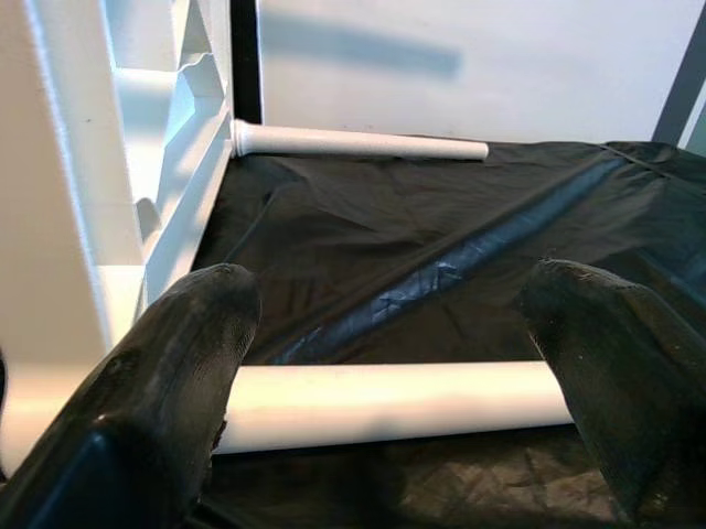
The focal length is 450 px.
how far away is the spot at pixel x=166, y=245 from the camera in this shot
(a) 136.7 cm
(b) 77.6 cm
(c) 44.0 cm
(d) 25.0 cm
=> d
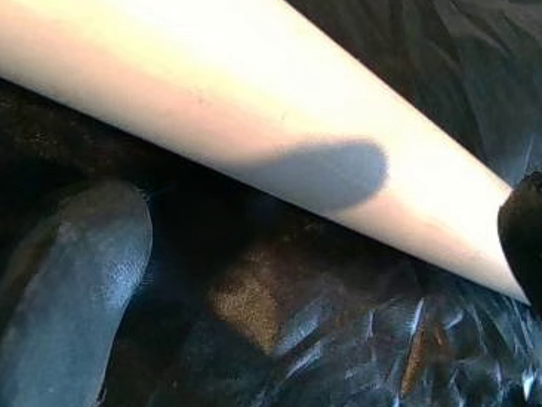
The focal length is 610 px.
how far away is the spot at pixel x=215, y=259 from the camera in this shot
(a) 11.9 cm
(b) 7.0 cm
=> a
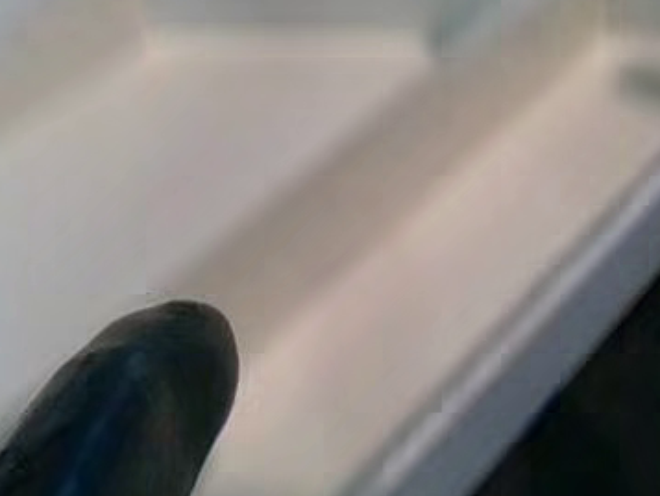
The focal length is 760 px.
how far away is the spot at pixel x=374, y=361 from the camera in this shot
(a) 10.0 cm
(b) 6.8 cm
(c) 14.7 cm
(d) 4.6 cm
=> c
